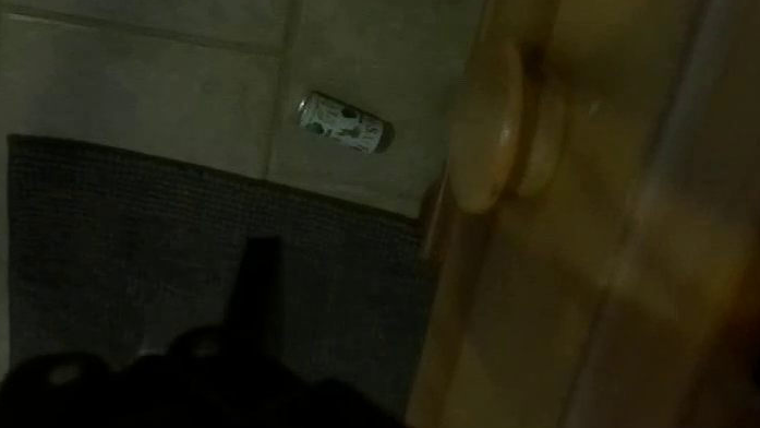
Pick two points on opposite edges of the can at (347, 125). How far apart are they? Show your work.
True size ≈ 12.1 cm
Edges: (297, 105), (389, 142)
Apparent size = √((389 - 297)² + (142 - 105)²) = 99 px
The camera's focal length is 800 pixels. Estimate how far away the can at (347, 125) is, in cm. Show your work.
Distance from the camera = focal length × true size / apparent size = 800 × 12.1 / 99 = 97.8 cm
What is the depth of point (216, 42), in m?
0.893
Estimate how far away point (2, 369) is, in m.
1.043
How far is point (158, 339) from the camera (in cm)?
103.3
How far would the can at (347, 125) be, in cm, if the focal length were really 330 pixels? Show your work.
Distance from the camera = focal length × true size / apparent size = 330 × 12.1 / 99 = 40.3 cm
